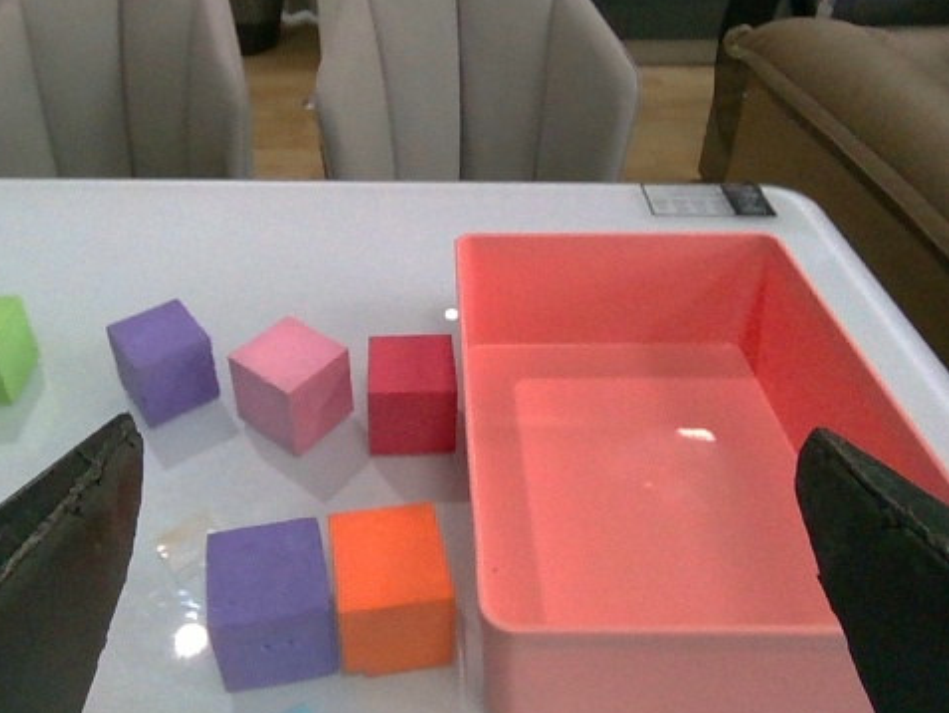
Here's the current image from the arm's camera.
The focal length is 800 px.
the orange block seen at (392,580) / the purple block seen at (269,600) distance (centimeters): 6.3
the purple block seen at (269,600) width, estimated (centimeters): 6.2
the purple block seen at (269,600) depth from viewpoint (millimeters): 396
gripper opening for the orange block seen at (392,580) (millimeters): 61
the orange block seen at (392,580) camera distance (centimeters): 40.9
